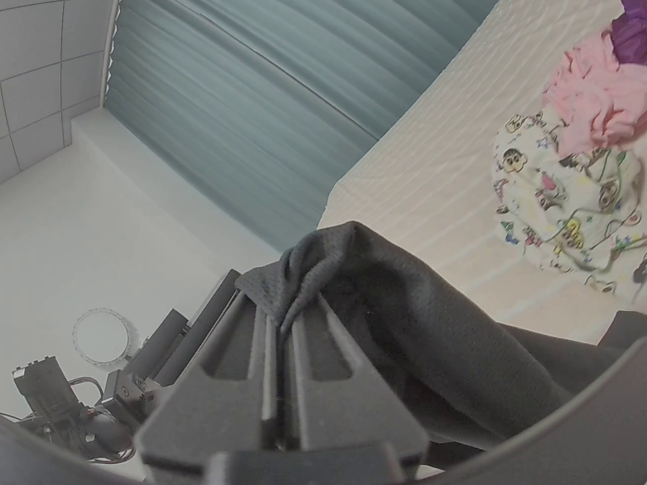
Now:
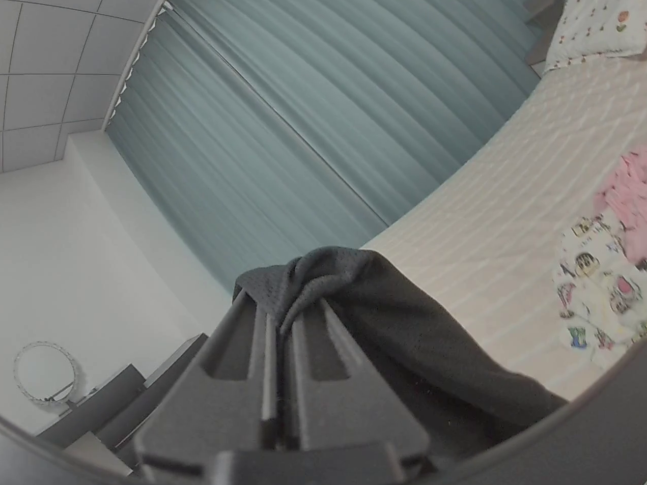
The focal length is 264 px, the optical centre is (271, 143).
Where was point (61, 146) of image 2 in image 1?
[67, 132]
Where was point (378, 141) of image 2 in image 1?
[358, 63]
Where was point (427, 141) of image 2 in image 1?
[406, 57]
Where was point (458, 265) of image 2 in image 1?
[423, 170]
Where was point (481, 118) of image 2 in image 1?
[458, 27]
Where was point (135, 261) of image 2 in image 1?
[159, 218]
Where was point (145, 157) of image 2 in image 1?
[147, 121]
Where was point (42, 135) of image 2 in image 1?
[47, 127]
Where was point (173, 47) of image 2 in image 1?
[147, 12]
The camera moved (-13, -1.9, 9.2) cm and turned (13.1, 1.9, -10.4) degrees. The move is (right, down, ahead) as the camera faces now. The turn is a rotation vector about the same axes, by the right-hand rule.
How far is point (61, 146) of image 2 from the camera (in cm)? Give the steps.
Match in image 1: (67, 132)
Lens distortion: too large to triangulate
Depth by eye ≈ 247.7 cm
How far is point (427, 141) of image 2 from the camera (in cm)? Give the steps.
Match in image 1: (406, 57)
Lens distortion: too large to triangulate
Depth by eye ≈ 148.3 cm
